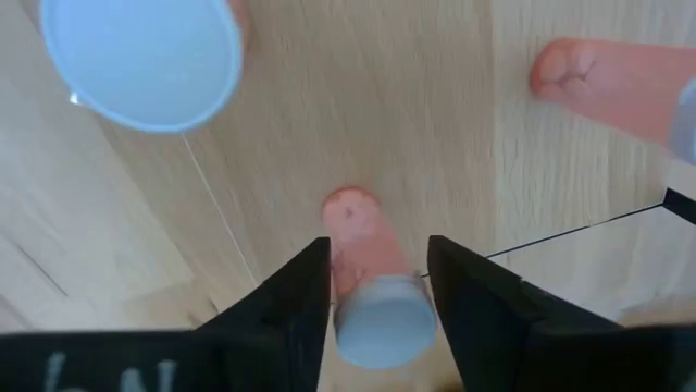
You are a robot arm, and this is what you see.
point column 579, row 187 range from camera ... 153 mm
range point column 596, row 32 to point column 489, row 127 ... 47 mm
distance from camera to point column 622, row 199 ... 161 mm
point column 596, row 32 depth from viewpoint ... 122 mm
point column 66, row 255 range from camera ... 180 mm
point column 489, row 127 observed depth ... 133 mm
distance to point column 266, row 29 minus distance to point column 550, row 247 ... -128 mm
